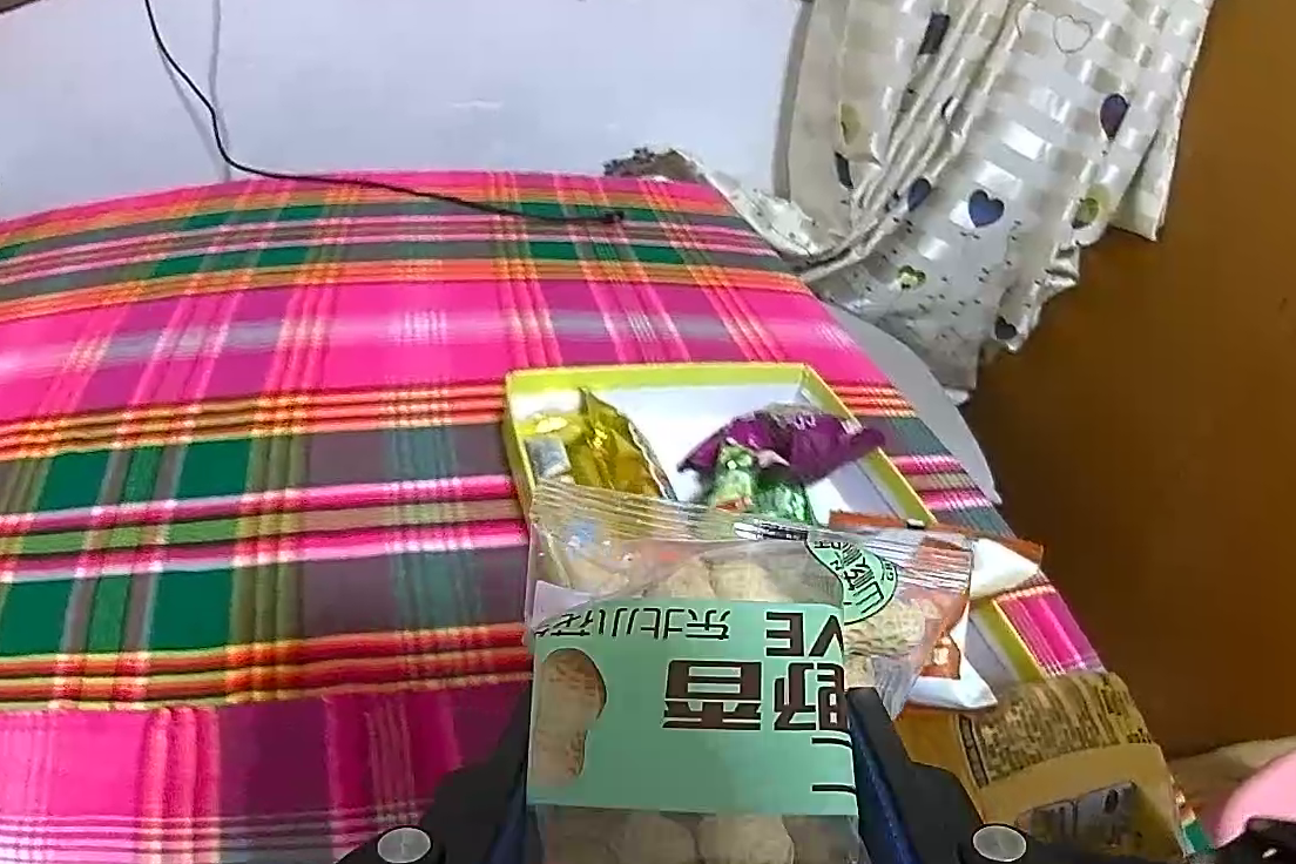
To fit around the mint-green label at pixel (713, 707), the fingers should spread 4 centimeters.
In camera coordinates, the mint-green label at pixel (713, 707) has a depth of 10 centimeters.
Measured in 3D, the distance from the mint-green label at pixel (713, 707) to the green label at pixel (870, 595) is 5 centimeters.
